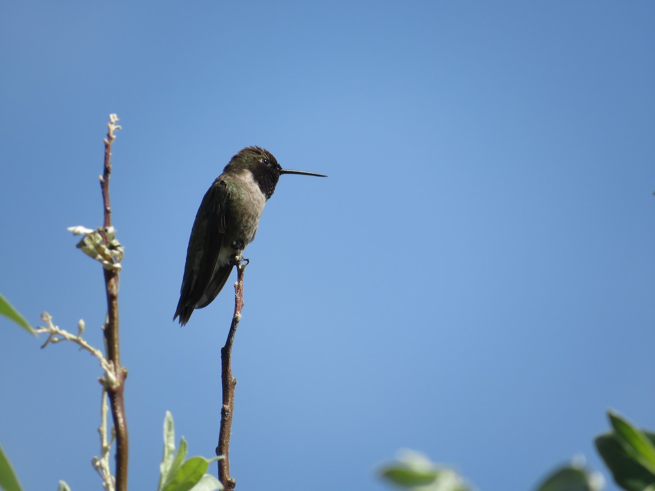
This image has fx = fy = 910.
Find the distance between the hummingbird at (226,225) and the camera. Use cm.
The depth is 35.2 centimetres.
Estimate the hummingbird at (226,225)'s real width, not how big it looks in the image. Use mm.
About 24 millimetres.
